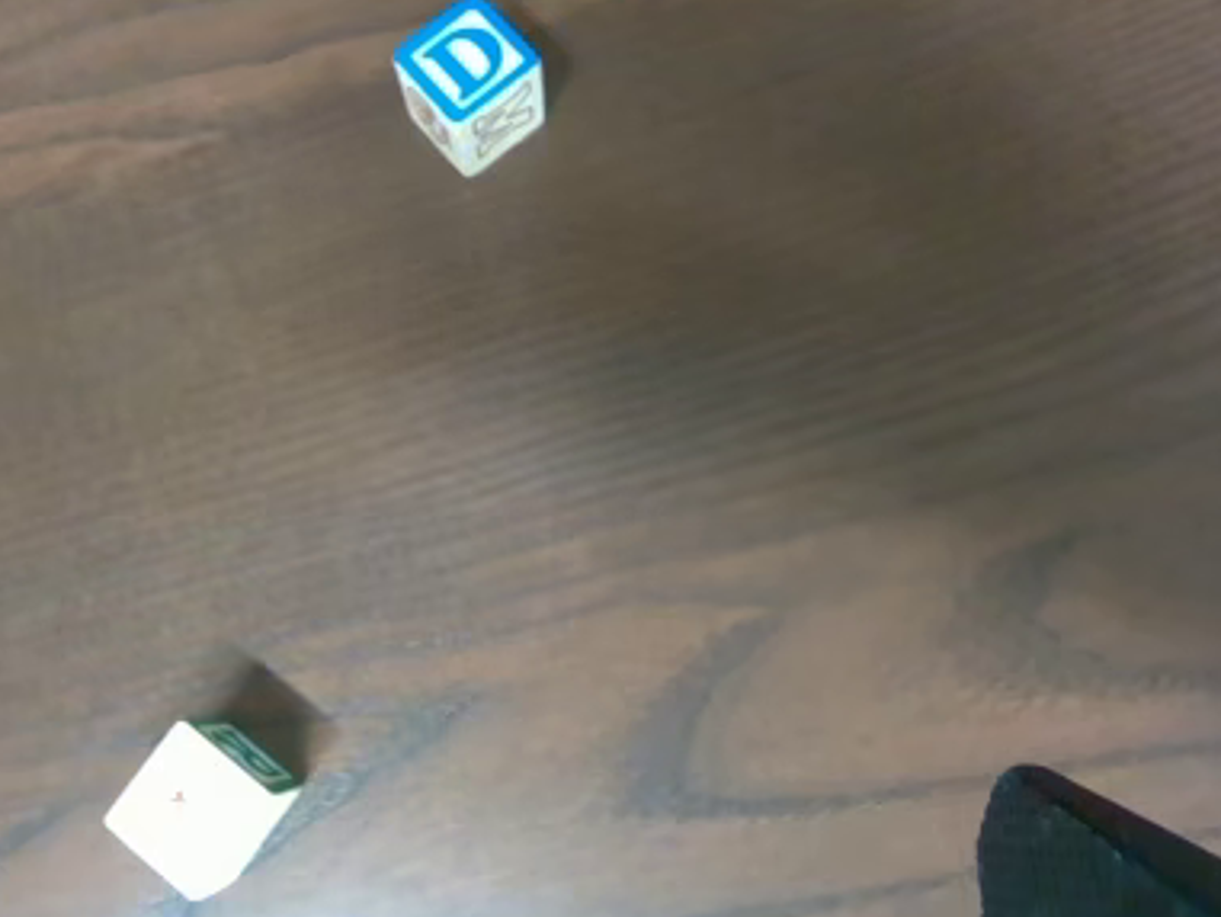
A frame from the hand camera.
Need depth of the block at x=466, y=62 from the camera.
roughly 27.6 centimetres
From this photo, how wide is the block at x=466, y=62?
roughly 3.4 centimetres
